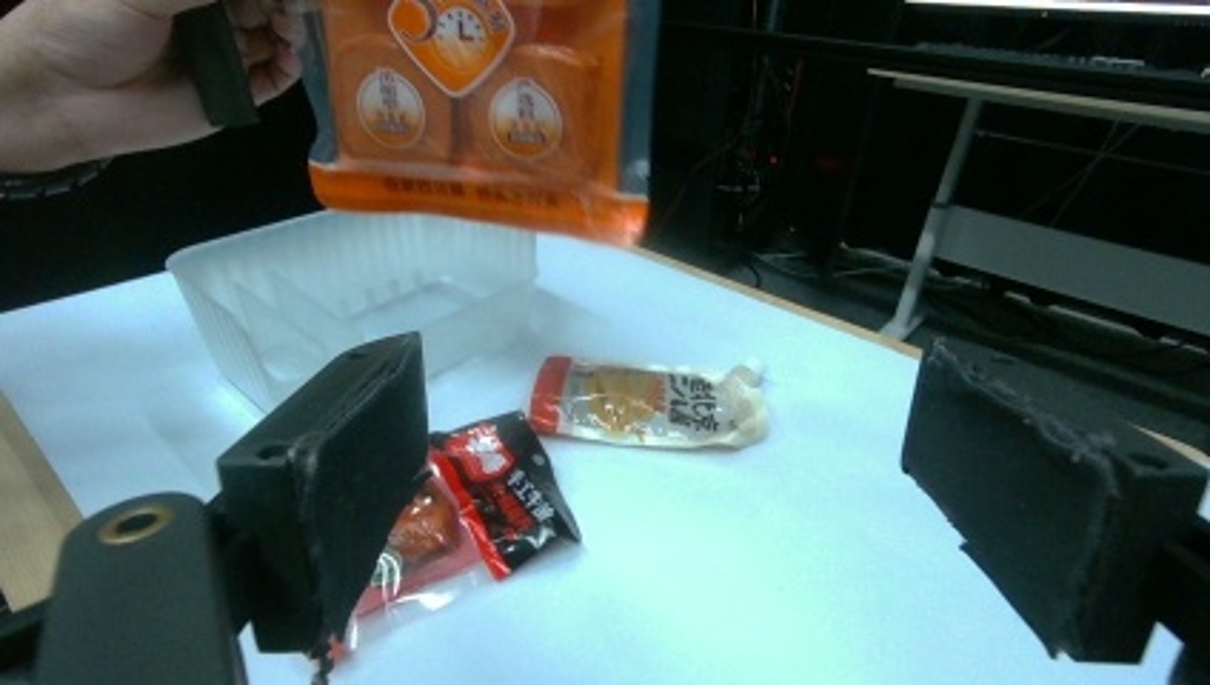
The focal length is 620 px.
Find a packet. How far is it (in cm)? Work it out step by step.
Pixel: (480, 95)
Endpoints: (318, 122), (649, 122)
Size in pixels = 649 - 318 = 331 px
Physical size ≈ 16.3 cm
Distance = focal length · physical size / size in pixels = 620 · 16.3 / 331 = 30.5 cm
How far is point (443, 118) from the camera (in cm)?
29.0
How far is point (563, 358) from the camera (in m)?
0.47
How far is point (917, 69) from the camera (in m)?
1.07
